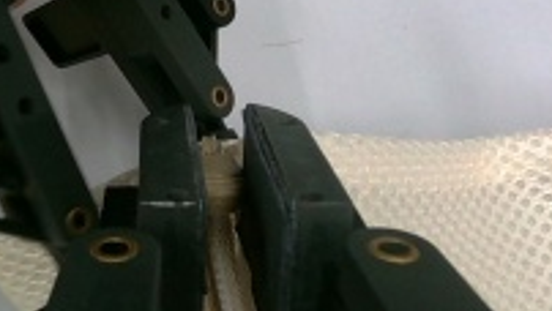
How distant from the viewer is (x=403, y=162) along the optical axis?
17.8 cm

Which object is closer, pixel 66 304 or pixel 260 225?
pixel 66 304

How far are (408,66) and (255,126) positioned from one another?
0.382ft

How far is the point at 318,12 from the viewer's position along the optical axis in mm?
203

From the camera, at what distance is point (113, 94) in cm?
18.5

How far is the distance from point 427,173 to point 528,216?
2.7cm

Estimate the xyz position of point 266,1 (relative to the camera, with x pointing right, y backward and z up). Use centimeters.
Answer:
(-0.4, -20.1, 5.2)

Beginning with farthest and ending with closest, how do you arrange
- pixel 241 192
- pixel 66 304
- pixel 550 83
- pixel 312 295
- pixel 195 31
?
pixel 550 83
pixel 195 31
pixel 241 192
pixel 312 295
pixel 66 304

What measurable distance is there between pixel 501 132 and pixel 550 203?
3.4cm

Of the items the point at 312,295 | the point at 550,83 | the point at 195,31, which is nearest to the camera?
the point at 312,295

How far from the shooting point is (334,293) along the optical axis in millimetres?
76

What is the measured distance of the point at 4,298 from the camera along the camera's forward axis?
163mm

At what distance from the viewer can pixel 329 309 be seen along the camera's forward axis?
7.8 cm

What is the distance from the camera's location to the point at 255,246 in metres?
0.09

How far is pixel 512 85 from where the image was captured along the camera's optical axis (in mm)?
203

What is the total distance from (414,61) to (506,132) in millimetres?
35

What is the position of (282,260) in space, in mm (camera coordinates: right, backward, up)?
(0, -77, -13)

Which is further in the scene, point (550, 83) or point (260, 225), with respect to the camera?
point (550, 83)

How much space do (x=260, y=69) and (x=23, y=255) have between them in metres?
0.09

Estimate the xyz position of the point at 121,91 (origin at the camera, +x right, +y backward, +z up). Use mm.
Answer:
(-50, -185, 21)

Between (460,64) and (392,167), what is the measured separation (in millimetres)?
49

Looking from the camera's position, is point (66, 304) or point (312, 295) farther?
point (312, 295)

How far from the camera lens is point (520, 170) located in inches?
6.85
